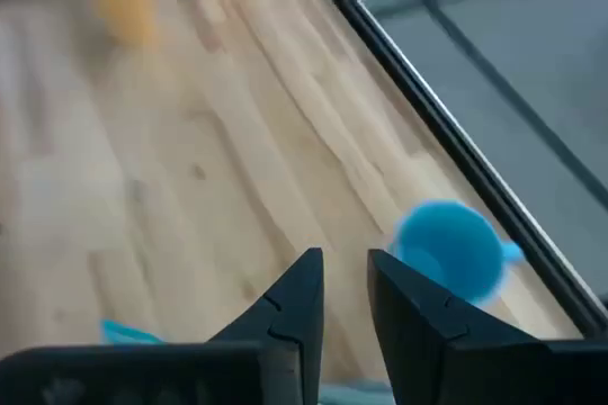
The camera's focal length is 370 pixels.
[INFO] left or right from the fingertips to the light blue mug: right
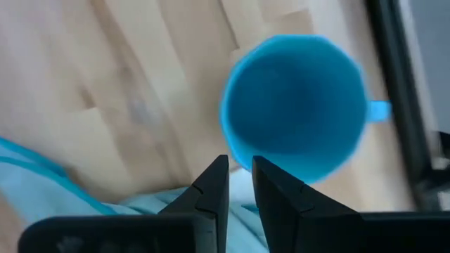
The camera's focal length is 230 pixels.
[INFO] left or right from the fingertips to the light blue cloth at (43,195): left
